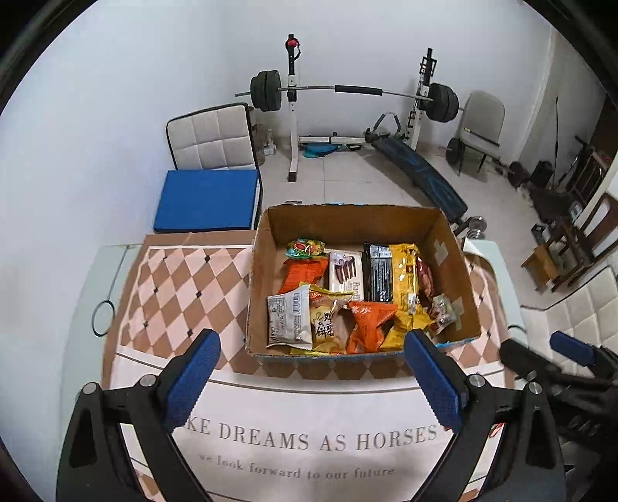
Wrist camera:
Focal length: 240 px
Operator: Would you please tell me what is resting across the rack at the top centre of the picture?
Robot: It is a barbell with dark weight plates on both ends.
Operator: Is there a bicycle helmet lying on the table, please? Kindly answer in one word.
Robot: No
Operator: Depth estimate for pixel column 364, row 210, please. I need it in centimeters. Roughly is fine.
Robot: ~40cm.
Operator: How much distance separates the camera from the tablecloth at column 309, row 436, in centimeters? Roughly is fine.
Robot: ~29cm.
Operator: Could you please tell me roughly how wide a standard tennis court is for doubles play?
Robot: A standard doubles tennis court is about 10.97 metres (36 feet) wide.
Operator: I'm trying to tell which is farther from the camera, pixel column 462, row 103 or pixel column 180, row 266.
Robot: Pixel column 462, row 103.
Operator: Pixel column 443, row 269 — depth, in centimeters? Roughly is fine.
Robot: ~38cm.
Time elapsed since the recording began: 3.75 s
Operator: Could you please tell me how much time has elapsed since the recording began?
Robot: 3.75 seconds
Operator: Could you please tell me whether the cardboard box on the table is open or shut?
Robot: The cardboard box is open at the top.
